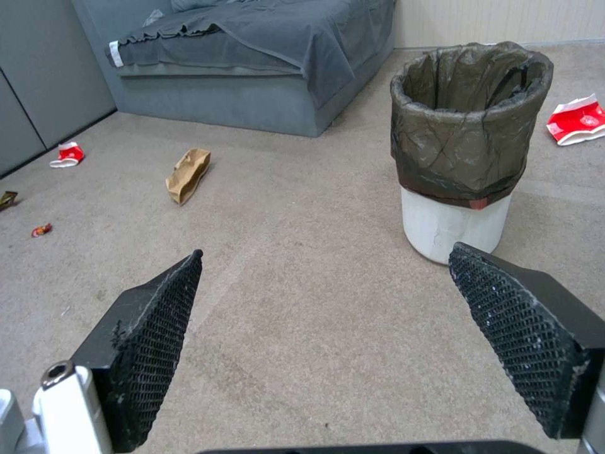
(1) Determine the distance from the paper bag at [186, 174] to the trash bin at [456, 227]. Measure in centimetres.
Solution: Looks like 85.4 centimetres.
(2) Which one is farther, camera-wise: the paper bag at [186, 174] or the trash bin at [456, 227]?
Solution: The paper bag sits farther back.
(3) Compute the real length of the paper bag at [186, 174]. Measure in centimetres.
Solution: About 18.9 centimetres.
